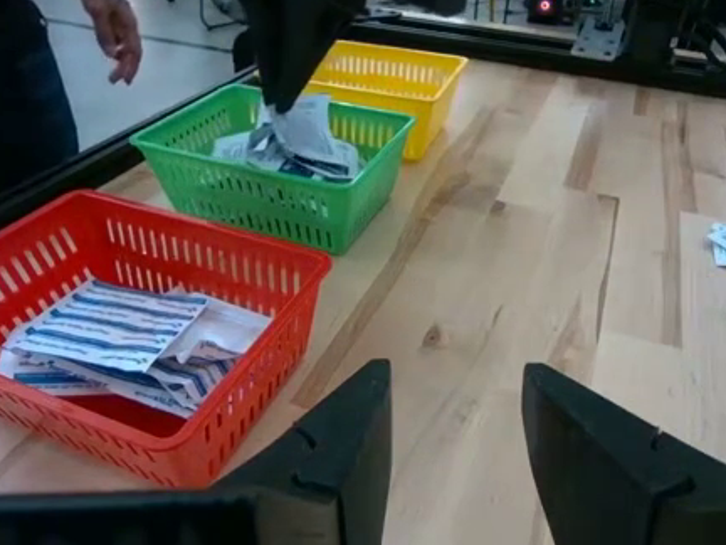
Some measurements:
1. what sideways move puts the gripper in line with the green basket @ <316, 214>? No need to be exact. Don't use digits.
Three inches left.
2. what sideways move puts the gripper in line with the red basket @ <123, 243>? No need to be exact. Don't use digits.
Six inches left.
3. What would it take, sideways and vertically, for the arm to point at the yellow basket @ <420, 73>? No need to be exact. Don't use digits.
Zero inches left, then three inches up.
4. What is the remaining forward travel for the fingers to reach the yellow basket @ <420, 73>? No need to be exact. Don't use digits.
Seventeen inches.
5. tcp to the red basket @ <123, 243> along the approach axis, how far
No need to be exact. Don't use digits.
Seven inches.
